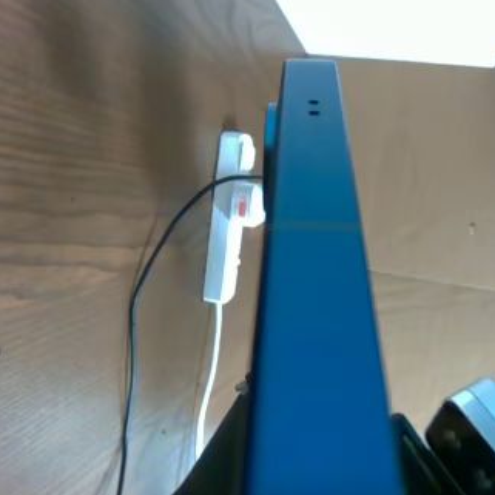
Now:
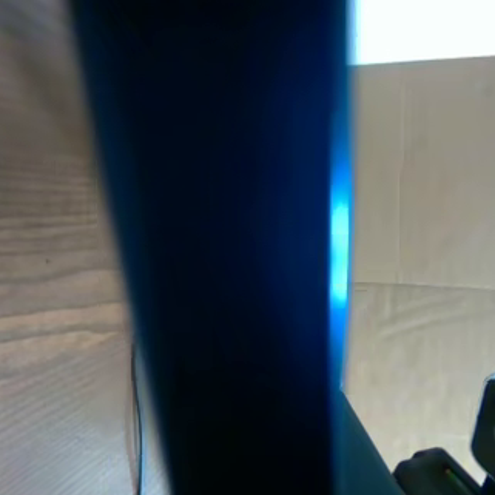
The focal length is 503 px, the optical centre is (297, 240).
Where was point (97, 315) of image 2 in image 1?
[105, 256]
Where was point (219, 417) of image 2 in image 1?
moved
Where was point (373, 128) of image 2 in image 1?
[358, 120]
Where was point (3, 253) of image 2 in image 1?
[41, 185]
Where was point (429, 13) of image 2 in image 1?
[426, 18]
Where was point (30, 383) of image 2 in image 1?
[47, 306]
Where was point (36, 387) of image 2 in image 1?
[52, 311]
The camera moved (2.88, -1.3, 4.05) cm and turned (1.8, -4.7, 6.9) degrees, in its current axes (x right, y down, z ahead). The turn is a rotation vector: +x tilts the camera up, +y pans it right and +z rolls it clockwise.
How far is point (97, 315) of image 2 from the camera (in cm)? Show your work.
Match in image 1: (105, 256)
Lens distortion: small
With the camera's turn undone = (105, 256) rotated by (-1.8, 4.7, -6.9) degrees = (155, 291)
Shift in x = 155 - 97 = 58 px
Pixels from centre = 155 - 297 = -142 px
Depth = (focal length · move right - pixels from centre · move ahead) / shift = (503 · 2.88 - (-142) · 4.05) / 58 = (1448.64 - (-575.1)) / 58 = 2023.74 / 58 = 34.9 cm
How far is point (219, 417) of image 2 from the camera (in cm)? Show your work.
Match in image 1: it moved, so can't triangulate
Depth ≈ 7.4 cm
